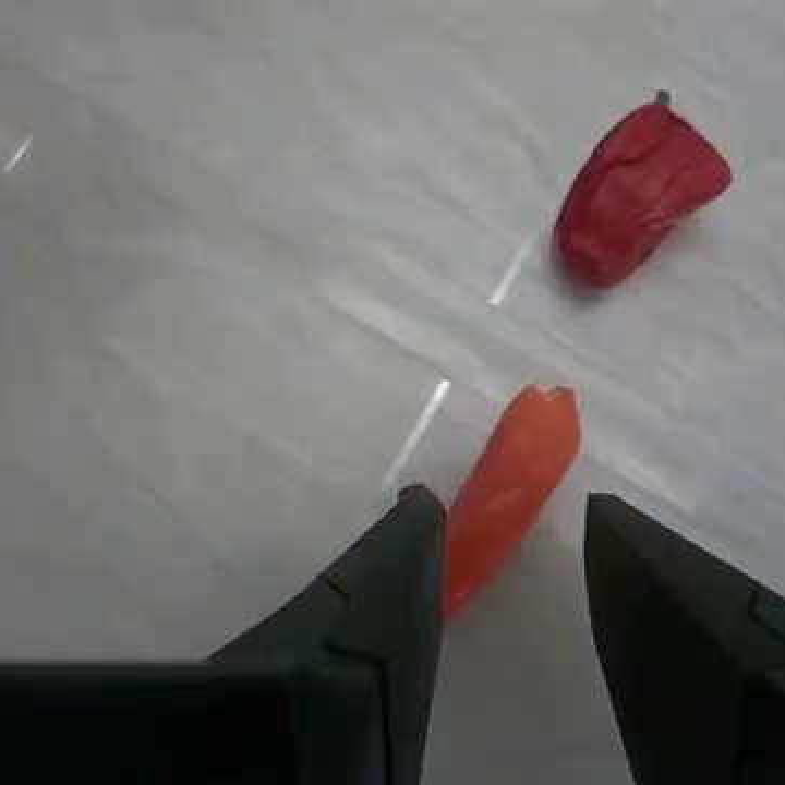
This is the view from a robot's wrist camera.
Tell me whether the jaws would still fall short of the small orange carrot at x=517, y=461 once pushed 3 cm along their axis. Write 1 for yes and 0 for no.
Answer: 0
